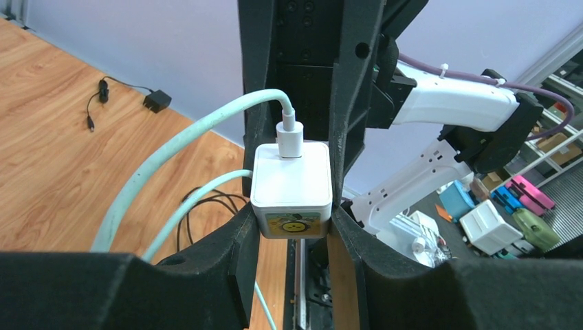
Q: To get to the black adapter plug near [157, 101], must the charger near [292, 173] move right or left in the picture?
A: left
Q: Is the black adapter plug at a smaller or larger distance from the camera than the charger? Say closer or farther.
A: farther
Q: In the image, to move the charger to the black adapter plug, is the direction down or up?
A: up
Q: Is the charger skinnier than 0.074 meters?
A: yes
